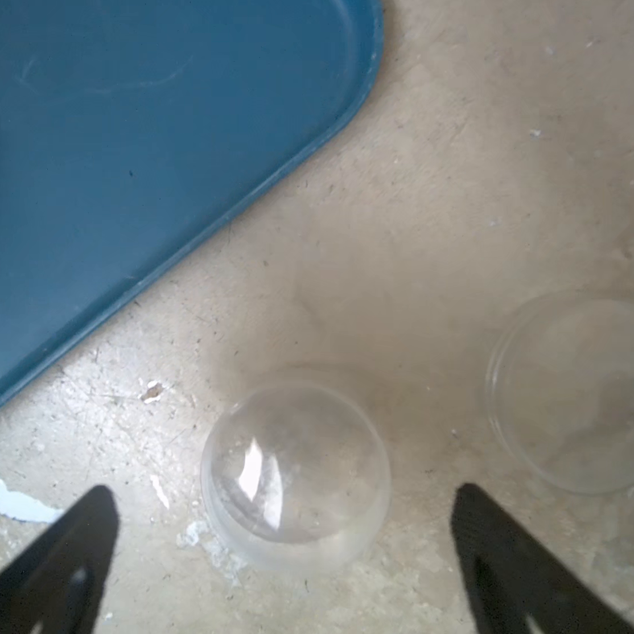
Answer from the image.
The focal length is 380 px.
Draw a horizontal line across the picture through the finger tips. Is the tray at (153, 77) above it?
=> Yes.
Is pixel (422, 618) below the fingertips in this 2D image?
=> Yes.
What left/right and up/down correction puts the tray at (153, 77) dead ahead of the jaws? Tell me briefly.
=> Go 45 millimeters left and 90 millimeters up.
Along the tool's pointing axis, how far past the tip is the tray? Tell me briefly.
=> 84 millimeters along the approach axis.
